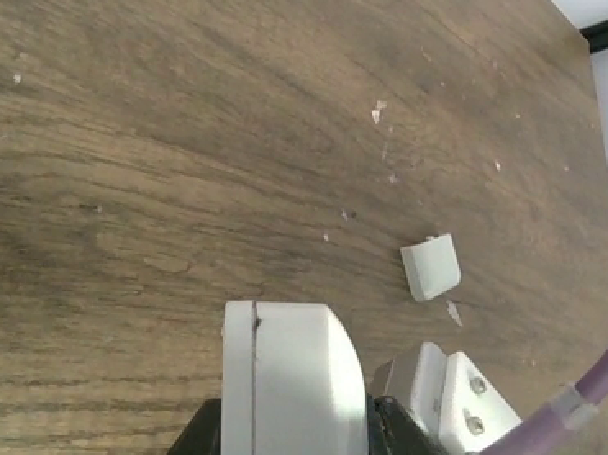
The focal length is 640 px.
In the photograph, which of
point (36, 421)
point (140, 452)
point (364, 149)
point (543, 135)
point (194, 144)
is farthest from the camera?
point (543, 135)

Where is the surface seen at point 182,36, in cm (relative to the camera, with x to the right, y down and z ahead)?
(-5.8, -9.2, 30.4)

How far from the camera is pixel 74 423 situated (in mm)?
231

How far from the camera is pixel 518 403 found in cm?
49.9

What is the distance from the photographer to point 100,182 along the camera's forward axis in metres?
0.256

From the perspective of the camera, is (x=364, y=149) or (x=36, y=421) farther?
(x=364, y=149)

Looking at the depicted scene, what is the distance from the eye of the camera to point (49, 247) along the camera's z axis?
9.24 inches

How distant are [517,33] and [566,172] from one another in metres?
0.157

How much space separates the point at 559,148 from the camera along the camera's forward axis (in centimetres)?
68.8

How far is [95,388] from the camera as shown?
0.784 ft

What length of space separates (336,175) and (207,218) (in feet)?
0.349

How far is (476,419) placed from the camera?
20.3 cm

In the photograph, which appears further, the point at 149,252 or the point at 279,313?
the point at 149,252

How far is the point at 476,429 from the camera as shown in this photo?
19.9 centimetres

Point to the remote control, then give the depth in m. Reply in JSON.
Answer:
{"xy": [292, 426], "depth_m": 0.081}

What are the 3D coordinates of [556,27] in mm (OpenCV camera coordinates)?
(304, -242, 766)

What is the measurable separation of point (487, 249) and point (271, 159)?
0.243 meters

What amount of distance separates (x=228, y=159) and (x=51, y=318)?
11.8 cm
